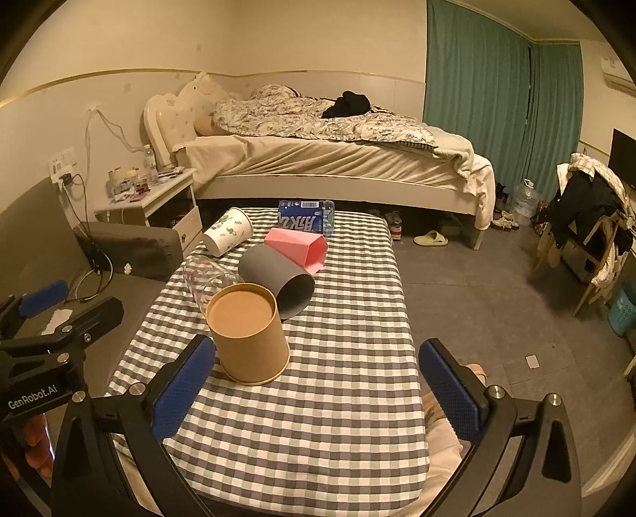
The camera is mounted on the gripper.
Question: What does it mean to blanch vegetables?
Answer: Boil briefly, then cool in ice water

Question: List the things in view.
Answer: Cups, bottled water, checkered cloth, bed, nightstand, curtains, sofa, chair with clothes, shoes, grippers

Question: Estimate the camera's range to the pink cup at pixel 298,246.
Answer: ~14.8 inches

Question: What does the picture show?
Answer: A lived-in bedroom with a group of cups on a checkered tablecloth in front of an unmade bed.

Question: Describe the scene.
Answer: Several cups and a pack of bottled water sit on a table with a checkered cloth, with black and blue gripper jaws in the foreground. Behind it is a bed with rumpled bedding, next to a small white nightstand. Green curtains hang at the back, and a chair piled with clothes stands on the right.

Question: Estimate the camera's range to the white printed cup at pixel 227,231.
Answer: ~16.4 inches

